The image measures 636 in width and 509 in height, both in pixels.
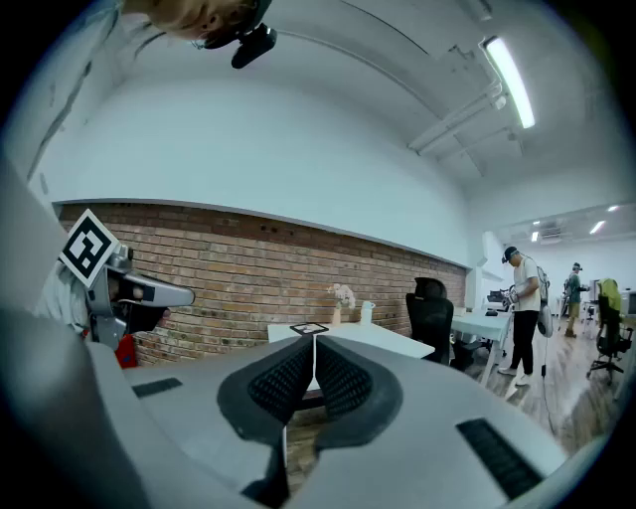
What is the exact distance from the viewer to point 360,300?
1152 millimetres

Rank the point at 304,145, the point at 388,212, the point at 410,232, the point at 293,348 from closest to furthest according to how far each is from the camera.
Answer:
the point at 293,348
the point at 304,145
the point at 388,212
the point at 410,232

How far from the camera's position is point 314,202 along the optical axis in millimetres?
929

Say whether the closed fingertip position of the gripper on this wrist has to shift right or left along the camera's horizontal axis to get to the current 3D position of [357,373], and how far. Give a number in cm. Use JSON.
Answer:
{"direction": "right", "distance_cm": 2.7}

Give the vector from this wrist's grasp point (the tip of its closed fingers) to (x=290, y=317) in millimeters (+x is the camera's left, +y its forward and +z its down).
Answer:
(175, 840, 343)

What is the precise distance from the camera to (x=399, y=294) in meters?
1.322

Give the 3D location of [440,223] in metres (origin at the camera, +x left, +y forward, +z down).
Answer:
(-1.489, 1.509, -0.422)

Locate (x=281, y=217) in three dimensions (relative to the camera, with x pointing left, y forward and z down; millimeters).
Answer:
(219, 870, -243)

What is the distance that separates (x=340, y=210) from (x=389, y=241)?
484 millimetres

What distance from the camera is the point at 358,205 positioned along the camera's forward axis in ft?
3.460

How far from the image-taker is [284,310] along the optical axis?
939 mm

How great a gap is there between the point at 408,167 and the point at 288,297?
5.920 feet

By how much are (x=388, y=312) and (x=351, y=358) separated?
4.594 ft

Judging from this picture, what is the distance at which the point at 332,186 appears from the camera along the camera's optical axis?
0.990 metres

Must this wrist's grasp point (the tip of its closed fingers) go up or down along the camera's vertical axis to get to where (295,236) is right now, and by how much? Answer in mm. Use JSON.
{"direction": "up", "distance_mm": 201}

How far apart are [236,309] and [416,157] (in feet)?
8.061

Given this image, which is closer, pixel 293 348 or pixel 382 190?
pixel 293 348

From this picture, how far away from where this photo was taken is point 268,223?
95.3 cm

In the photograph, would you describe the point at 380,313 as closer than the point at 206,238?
No

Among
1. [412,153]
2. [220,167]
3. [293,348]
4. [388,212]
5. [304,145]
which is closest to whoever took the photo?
[293,348]

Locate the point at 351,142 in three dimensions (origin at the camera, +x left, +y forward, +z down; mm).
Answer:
(-287, 1106, -1003)

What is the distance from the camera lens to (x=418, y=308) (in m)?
1.068

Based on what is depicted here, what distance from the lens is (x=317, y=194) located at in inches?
37.09

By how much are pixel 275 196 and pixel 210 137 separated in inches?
24.91

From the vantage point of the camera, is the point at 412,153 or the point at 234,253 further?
the point at 412,153

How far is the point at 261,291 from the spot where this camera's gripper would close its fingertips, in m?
0.881

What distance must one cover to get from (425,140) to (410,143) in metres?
0.205
